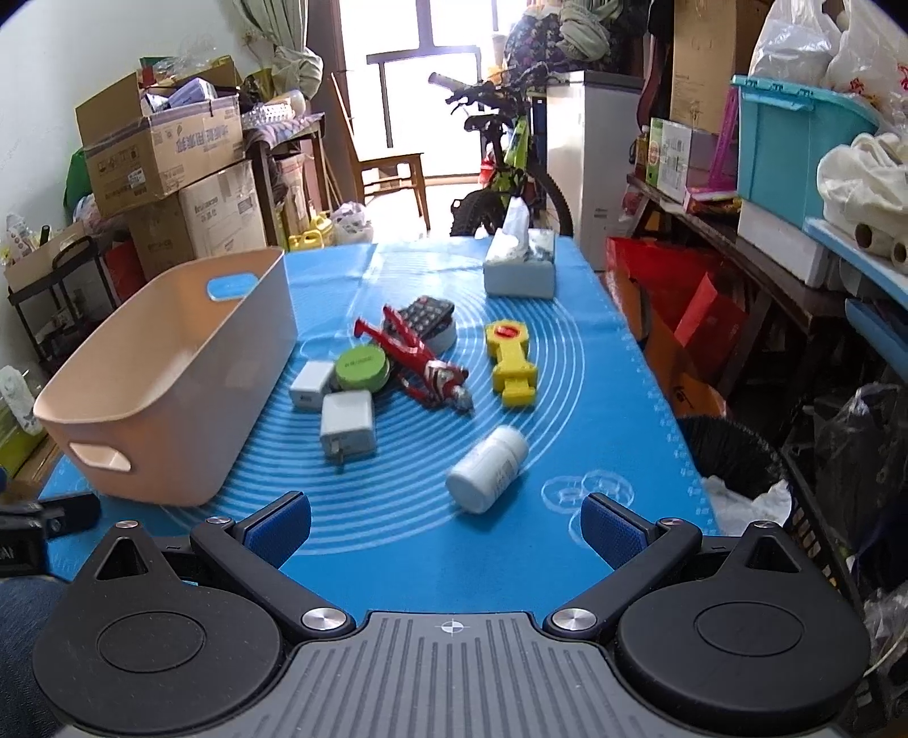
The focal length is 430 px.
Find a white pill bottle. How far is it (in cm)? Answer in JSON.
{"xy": [488, 476], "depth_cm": 27.5}
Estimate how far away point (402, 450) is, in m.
0.344
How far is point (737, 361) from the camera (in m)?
0.696
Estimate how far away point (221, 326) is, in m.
0.292
